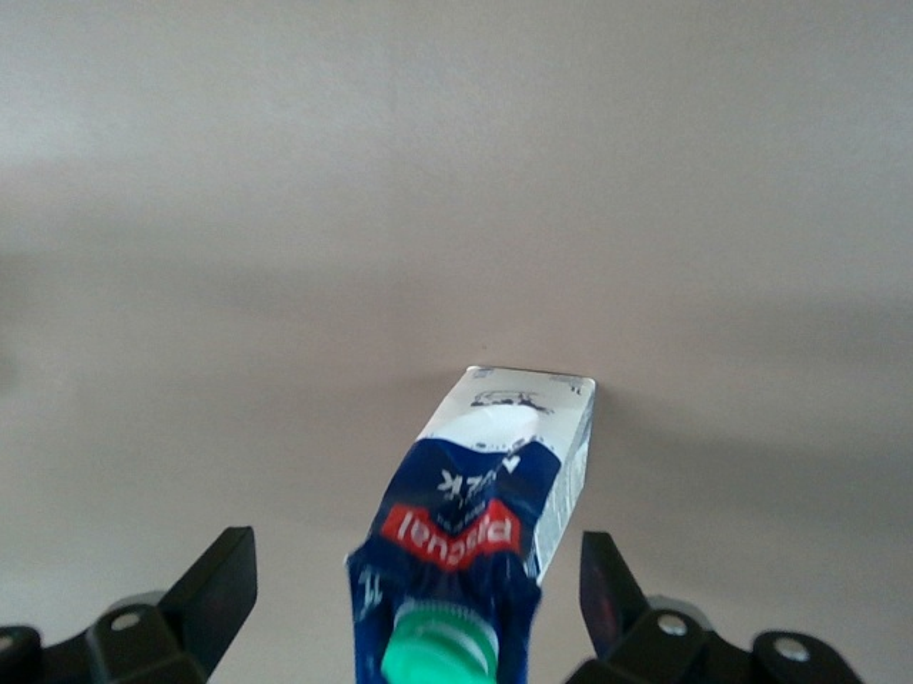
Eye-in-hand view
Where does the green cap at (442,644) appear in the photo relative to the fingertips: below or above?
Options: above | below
below
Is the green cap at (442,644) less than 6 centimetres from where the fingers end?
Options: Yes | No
Yes
